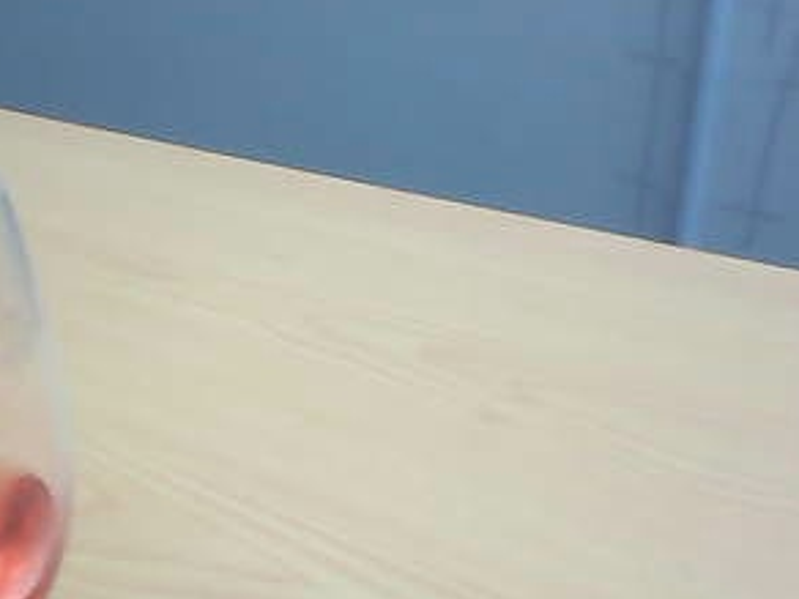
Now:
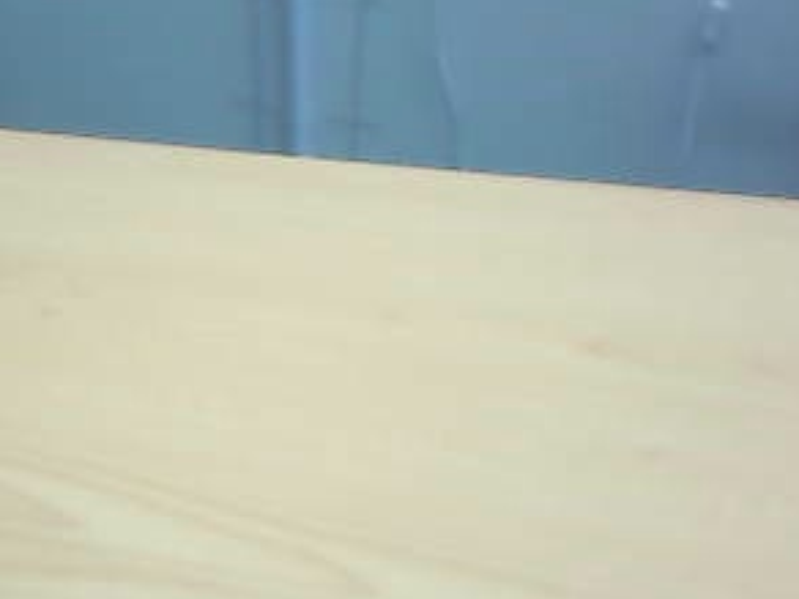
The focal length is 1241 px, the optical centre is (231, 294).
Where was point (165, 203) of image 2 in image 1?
[622, 306]
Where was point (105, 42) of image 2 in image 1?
[488, 101]
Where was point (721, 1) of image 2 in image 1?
out of view
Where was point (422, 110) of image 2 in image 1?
out of view
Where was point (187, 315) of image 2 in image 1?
[664, 452]
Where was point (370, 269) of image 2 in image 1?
out of view
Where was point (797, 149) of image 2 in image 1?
out of view
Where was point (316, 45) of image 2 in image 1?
[723, 126]
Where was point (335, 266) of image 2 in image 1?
out of view
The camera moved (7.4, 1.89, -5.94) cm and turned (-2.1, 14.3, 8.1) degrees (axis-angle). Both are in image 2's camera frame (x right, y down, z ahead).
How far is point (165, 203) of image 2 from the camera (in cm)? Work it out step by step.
In image 1: (622, 306)
Lens distortion: small
Without the rotation = (622, 306) rotated by (2.1, -14.3, -8.1) degrees = (296, 229)
Disparity in x = 296 - 165 = 131 px
Pixels from centre = 296 - 231 = 65 px
Depth = (focal length * move right - pixels from centre * move ahead) / disparity = (1241 * 7.4 - 65 * (-5.94)) / 131 = (9183.4 - (-386.1)) / 131 = 9569.5 / 131 = 73.0 cm
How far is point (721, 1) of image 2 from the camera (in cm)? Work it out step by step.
In image 1: out of view, so can't triangulate
Estimated depth ≈ 194.5 cm
